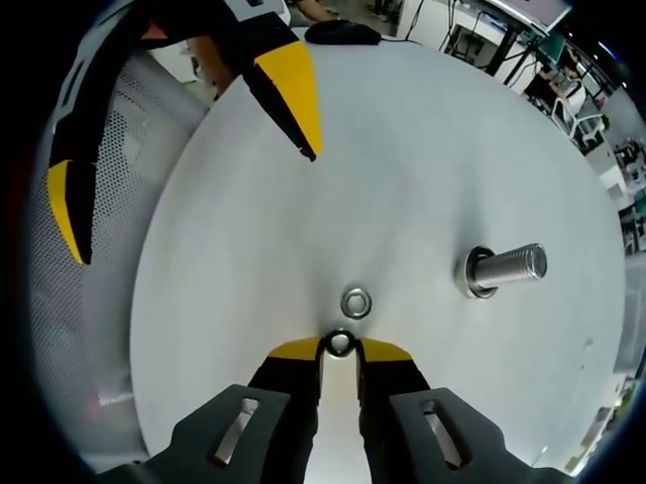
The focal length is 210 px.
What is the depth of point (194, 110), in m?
0.16
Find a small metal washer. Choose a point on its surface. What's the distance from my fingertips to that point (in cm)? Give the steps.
Where the fingertips would meet: pixel (336, 344), depth ≈ 12.5 cm
Small metal washer: pixel (355, 292), depth ≈ 12.7 cm
Ahead = object depth - fingertip depth = 12.7 - 12.5 = 0.2 cm
Right of the fingertips ≈ 1.2 cm
Down from the fingertips ≈ -3.4 cm
Total distance = sqrt(ahead^2 + right^2 + down^2) = sqrt(0.2^2 + 1.2^2 + (-3.4)^2) = 3.6 cm
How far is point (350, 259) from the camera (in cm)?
13.2
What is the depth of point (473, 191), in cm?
14.6
